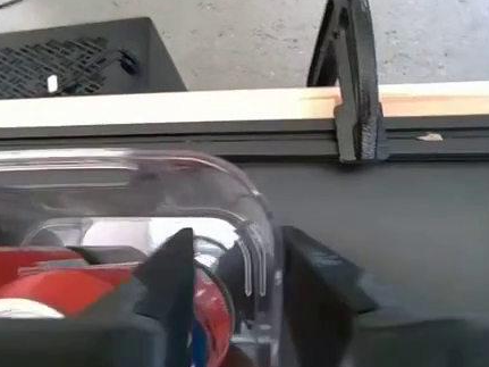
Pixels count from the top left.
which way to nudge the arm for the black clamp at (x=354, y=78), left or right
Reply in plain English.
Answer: right
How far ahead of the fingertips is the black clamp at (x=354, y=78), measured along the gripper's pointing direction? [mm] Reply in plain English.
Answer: Approximately 92 mm.
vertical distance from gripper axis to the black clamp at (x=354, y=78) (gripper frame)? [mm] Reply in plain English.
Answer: Moving 40 mm up aligns it.
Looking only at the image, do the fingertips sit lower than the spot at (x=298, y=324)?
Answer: No.
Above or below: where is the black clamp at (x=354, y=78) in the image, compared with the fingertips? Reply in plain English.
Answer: The black clamp at (x=354, y=78) appears above the fingertips in the image.
